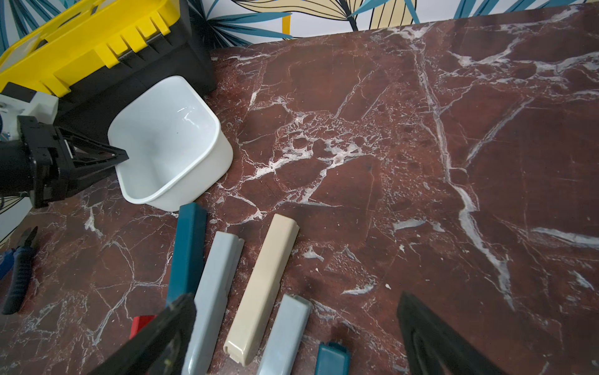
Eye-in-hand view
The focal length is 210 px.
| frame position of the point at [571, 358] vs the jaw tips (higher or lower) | lower |
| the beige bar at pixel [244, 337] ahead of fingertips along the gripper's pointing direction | 6.0 cm |
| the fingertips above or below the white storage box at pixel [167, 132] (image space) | below |
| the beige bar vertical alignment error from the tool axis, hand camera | 13.0 cm down |
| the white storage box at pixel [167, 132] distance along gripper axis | 35.0 cm |
